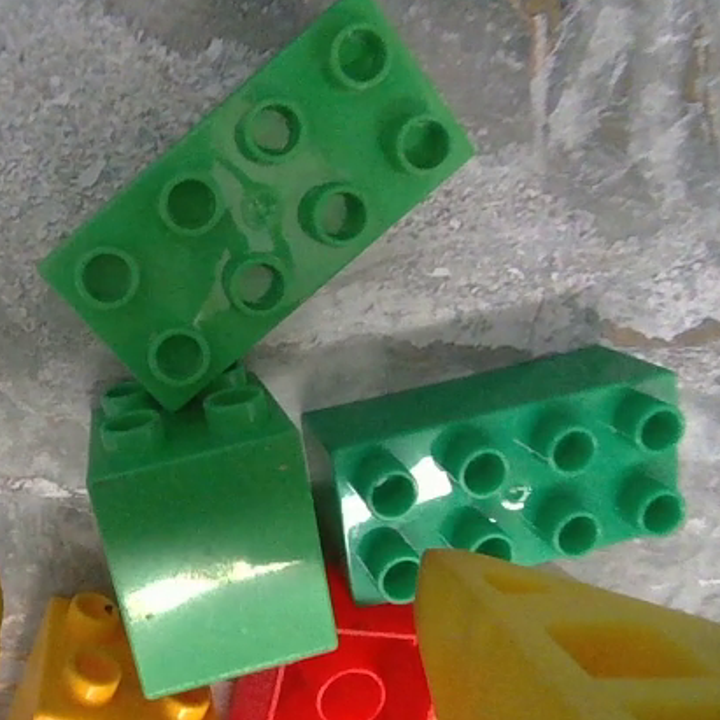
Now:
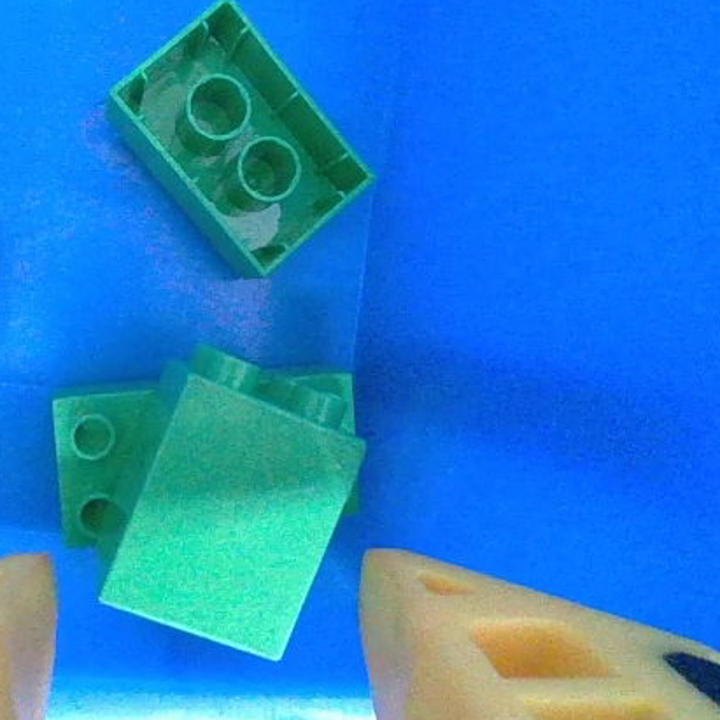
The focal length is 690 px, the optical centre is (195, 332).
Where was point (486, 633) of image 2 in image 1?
on the gripper
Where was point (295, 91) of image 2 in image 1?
out of view
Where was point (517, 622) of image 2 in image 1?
on the gripper
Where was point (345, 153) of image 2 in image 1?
out of view
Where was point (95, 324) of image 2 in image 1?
out of view
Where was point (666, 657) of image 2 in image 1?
on the gripper
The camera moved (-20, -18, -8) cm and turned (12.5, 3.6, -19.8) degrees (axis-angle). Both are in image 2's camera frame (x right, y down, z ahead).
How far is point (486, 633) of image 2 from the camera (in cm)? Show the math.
Match in image 1: it moves with the camera, so can't triangulate
Estimated depth ≈ 6.9 cm
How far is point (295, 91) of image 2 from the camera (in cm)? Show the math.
Match in image 1: out of view, so can't triangulate
Estimated depth ≈ 14.2 cm
